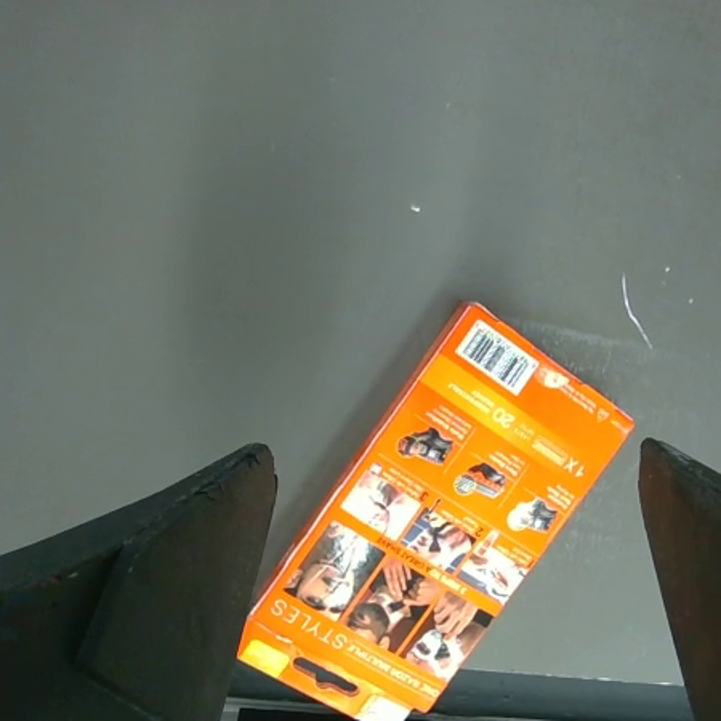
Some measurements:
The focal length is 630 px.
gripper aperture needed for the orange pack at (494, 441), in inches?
Around 3.9 inches across.
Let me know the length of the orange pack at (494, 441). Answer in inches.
I'd put the orange pack at (494, 441) at 7.8 inches.
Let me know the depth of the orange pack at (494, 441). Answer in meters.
0.285 meters.
